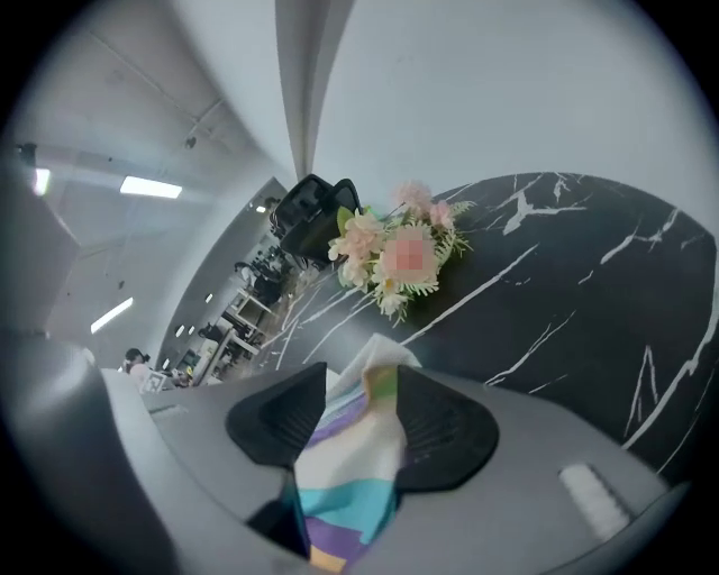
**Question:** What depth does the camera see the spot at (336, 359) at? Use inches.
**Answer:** about 7.9 inches

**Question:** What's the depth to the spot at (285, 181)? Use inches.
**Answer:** about 122.7 inches

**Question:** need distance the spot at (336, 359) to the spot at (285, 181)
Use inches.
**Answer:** about 158.0 inches

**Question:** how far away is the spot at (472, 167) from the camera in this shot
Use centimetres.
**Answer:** about 46.3 centimetres

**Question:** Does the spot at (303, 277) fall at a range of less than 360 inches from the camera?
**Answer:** yes

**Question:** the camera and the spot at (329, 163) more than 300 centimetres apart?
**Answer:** no

